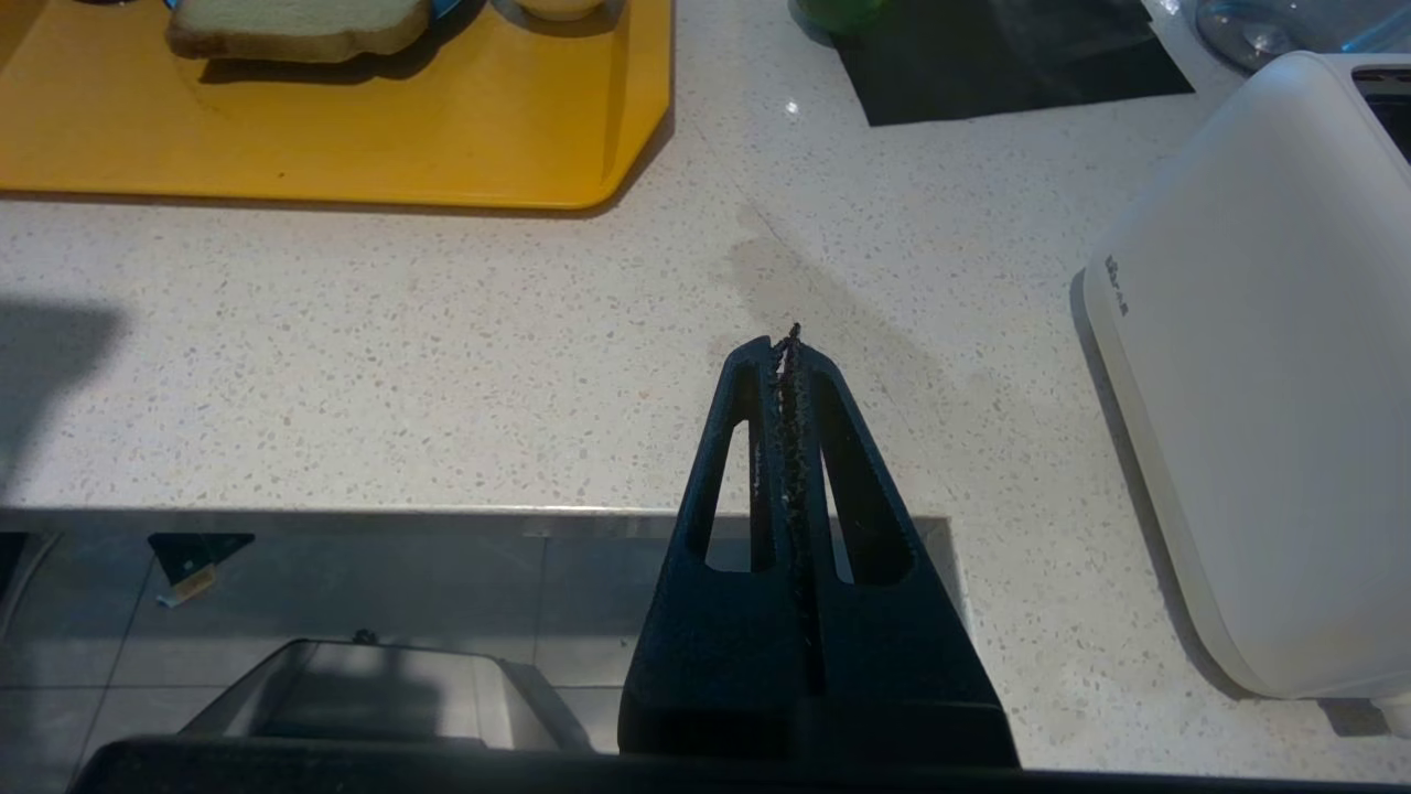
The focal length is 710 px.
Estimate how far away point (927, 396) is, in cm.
37.1
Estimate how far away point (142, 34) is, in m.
0.444
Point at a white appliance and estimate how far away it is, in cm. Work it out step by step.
Pixel: (1247, 279)
Endpoints: (1247, 83), (1247, 687)
Apparent size = 687 - 83 = 604 px
True size ≈ 24.3 cm
Distance = focal length · true size / apparent size = 710 · 24.3 / 604 = 28.6 cm
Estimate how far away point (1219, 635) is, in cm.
29.3
